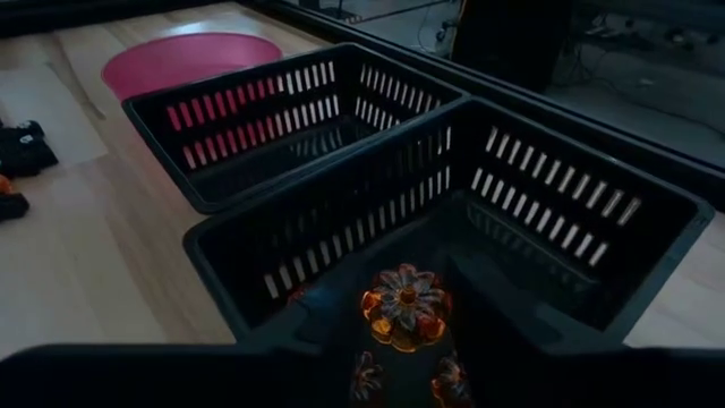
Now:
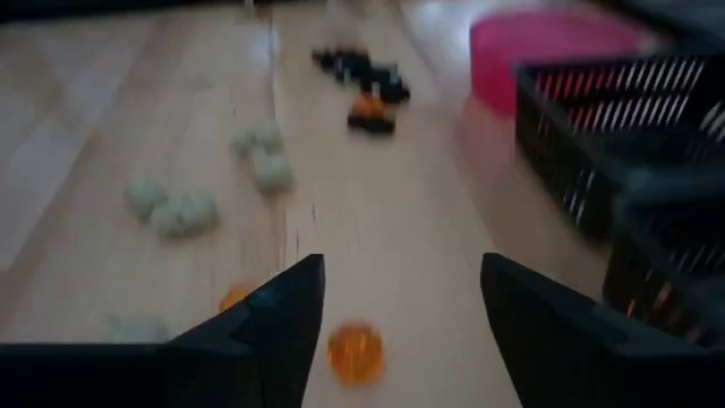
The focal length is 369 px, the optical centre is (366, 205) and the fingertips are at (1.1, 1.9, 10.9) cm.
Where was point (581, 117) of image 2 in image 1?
[250, 134]
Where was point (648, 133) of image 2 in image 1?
[318, 131]
